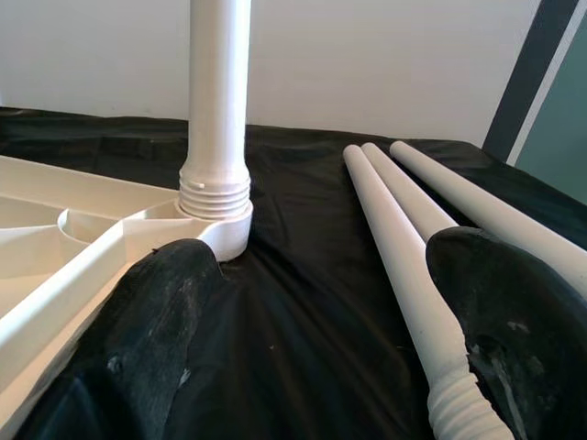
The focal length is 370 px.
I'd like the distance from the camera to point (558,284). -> 6.5 cm
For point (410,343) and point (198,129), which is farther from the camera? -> point (198,129)
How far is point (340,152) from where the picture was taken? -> 52.1 cm
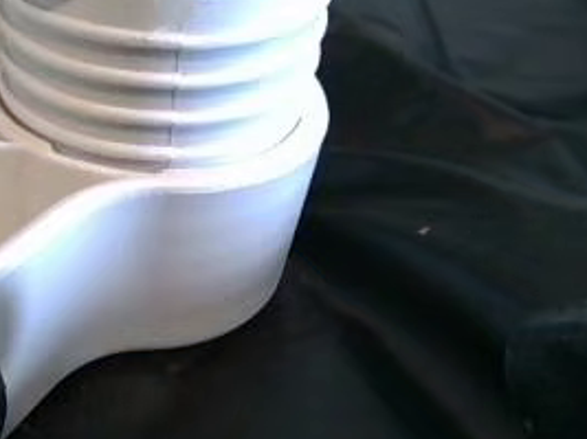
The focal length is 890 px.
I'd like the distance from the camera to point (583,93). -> 24.7 cm
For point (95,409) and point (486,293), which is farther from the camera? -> point (486,293)
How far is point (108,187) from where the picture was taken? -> 12.2 cm
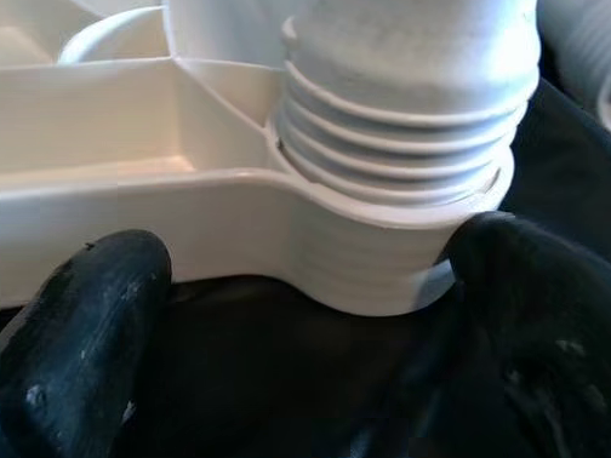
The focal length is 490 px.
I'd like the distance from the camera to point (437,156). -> 8.6 cm
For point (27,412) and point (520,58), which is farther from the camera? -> point (520,58)
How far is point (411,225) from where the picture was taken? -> 9.1 cm
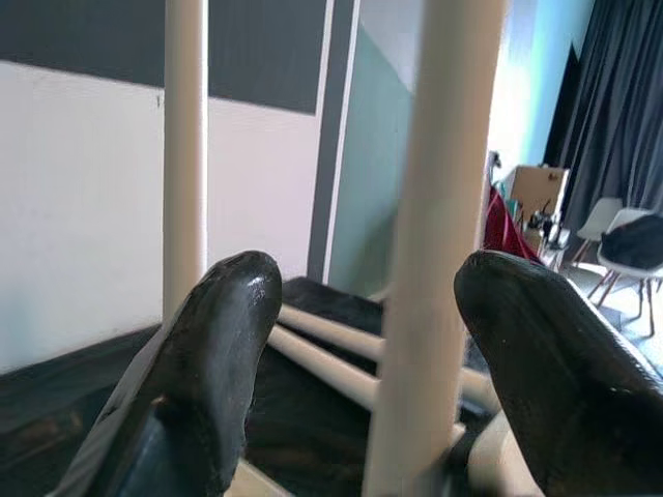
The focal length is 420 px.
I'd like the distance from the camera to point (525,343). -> 7.2 cm
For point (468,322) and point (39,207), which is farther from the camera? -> point (39,207)
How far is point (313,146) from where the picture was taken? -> 83.7 cm
